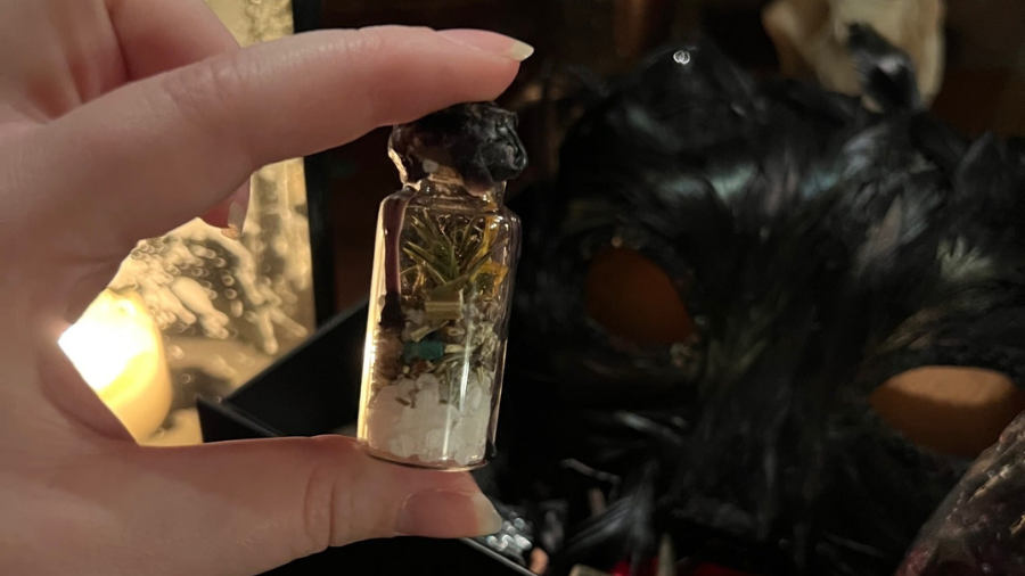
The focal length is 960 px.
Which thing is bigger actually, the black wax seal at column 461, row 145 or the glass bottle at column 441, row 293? The glass bottle.
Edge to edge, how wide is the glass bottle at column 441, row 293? About 2.0 centimetres.
